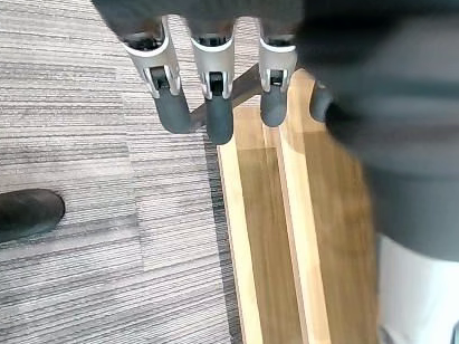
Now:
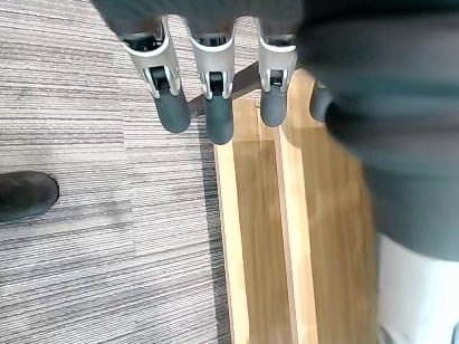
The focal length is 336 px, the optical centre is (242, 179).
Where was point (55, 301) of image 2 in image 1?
[64, 319]
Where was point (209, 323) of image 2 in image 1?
[222, 338]
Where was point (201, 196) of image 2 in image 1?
[209, 207]
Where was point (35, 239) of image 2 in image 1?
[42, 257]
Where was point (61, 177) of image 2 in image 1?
[67, 193]
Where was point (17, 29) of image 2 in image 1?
[20, 49]
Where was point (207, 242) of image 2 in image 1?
[216, 255]
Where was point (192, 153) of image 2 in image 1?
[198, 164]
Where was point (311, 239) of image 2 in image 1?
[320, 248]
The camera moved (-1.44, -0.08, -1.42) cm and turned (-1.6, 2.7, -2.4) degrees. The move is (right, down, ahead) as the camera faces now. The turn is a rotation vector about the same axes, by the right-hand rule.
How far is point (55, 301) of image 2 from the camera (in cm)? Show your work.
In image 1: (64, 319)
Lens distortion: small
Without the rotation = (64, 319) rotated by (1.6, -2.7, 2.4) degrees = (40, 304)
Parallax in x = 40 - 55 = -15 px
Pixels from centre = 40 - 242 = -202 px
Depth = (focal length * move right - pixels from centre * move ahead) / parallax = (336 * (-1.44) - (-202) * (-1.42)) / (-15) = (-483.84 - 286.84) / (-15) = -770.68 / (-15) = 51.4 cm
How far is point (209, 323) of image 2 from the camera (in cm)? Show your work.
In image 1: (222, 338)
Lens distortion: small
Without the rotation = (222, 338) rotated by (1.6, -2.7, 2.4) degrees = (200, 326)
Parallax in x = 200 - 209 = -9 px, too small to triangulate
Depth: about 65.1 cm
